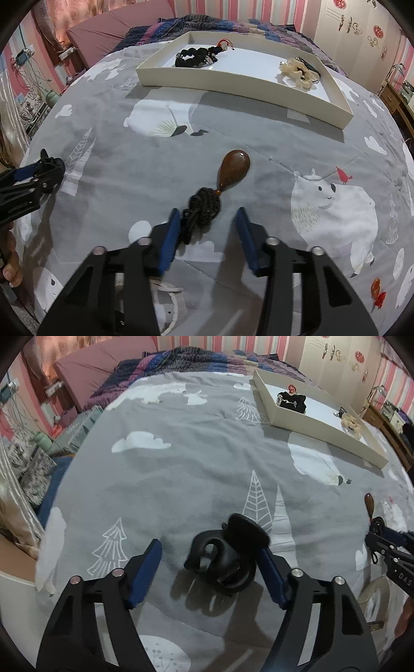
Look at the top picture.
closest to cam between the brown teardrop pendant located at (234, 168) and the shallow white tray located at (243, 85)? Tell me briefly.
Going with the brown teardrop pendant.
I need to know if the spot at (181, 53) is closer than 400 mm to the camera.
Yes
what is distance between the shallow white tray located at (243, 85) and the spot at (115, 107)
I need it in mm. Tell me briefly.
I'd say 186 mm.
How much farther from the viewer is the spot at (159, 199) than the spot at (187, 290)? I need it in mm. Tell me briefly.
36 mm.
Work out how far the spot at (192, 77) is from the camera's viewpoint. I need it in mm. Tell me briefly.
189 mm, roughly.
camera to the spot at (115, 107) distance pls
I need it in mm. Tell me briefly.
198 mm from the camera.
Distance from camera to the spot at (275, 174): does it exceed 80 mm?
Yes
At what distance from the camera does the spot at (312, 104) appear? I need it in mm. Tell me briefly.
I'd estimate 164 mm.
